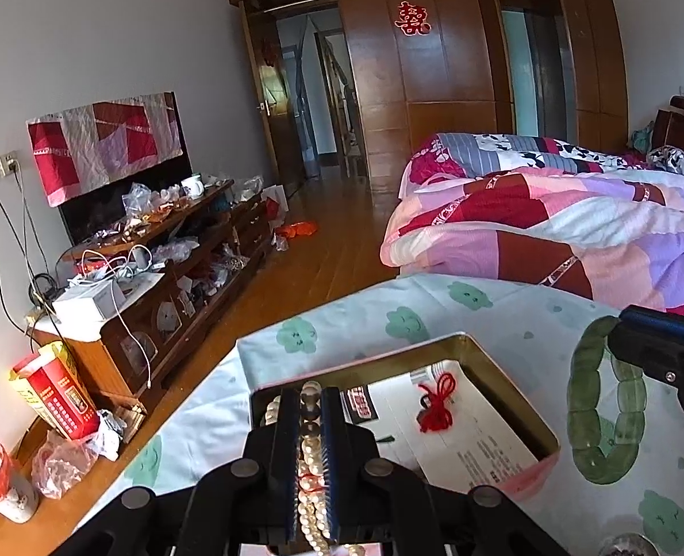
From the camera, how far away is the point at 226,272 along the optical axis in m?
1.676

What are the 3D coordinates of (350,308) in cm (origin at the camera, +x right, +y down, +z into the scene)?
(1.0, 3.6, 42.1)

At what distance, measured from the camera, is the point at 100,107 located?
1105mm

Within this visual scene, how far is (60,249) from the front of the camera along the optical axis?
1092mm

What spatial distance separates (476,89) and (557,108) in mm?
985

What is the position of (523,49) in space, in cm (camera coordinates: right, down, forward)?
(196.6, -243.0, 279.2)

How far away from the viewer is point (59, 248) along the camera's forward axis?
1091mm

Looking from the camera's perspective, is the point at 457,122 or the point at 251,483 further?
the point at 457,122

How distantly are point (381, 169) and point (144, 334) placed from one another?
257.3 cm

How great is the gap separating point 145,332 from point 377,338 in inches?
39.75

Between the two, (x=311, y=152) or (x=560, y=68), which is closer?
(x=560, y=68)

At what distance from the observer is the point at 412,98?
106.65 inches

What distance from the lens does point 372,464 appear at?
75 mm

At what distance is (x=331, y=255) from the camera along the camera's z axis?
2.103m

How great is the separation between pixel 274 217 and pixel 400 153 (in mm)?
1269

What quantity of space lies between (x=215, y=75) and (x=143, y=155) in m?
1.255

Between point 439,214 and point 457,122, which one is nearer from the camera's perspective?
point 439,214

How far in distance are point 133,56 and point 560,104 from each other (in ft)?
11.371

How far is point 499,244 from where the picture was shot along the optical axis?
612 mm

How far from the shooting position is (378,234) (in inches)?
92.73

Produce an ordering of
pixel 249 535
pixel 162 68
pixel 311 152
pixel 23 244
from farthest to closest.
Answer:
pixel 311 152 > pixel 162 68 > pixel 23 244 > pixel 249 535

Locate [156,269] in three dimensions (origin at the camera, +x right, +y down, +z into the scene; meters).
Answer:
(-0.675, -0.041, 1.167)

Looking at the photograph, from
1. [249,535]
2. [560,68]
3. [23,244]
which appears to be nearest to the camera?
[249,535]
